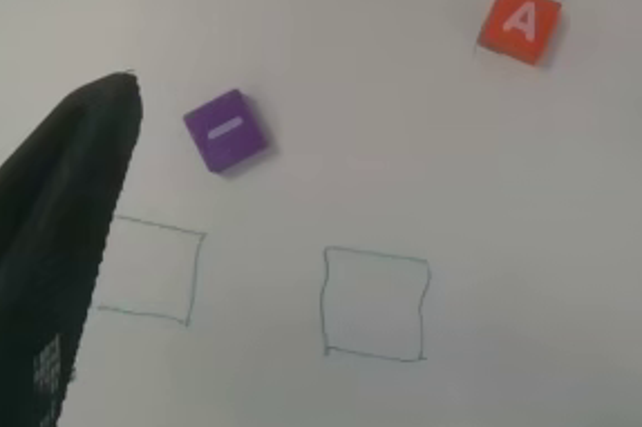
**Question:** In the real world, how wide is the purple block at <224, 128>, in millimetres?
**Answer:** 29 mm

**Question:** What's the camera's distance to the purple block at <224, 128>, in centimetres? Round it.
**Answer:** 34 cm

